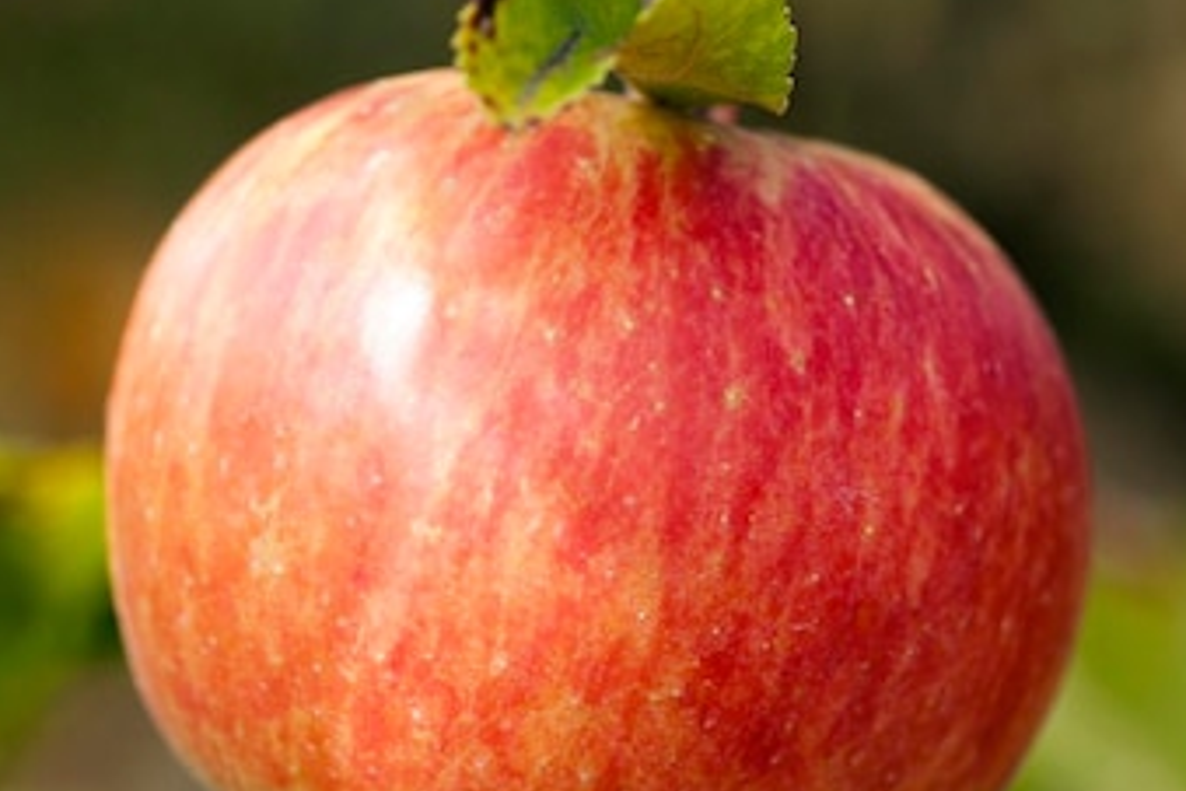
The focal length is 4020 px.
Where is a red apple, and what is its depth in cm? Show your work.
Location: (593, 519)
Edge pixels: (124, 351), (1054, 687)
Size in pixels = √((1054 - 124)² + (687 - 351)²) = 989 px
Physical size ≈ 7.8 cm
Distance = focal length · physical size / size in pixels = 4020 · 7.8 / 989 = 31.7 cm
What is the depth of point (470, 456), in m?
0.310
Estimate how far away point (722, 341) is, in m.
0.311
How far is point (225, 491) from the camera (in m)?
0.320
